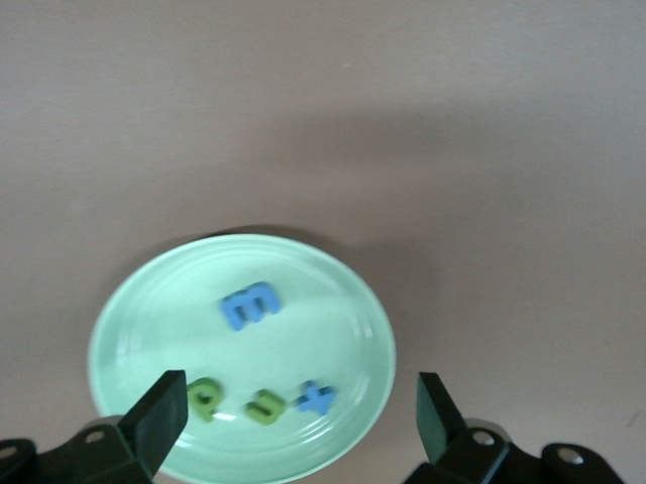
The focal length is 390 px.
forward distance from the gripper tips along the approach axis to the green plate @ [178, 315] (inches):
4
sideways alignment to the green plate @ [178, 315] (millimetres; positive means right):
-92
